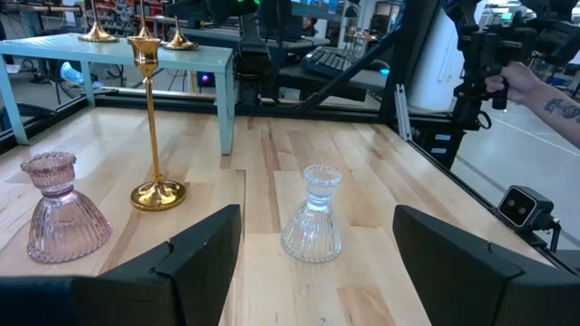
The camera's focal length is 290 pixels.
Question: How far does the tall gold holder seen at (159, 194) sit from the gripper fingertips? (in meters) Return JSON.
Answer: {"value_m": 0.302}

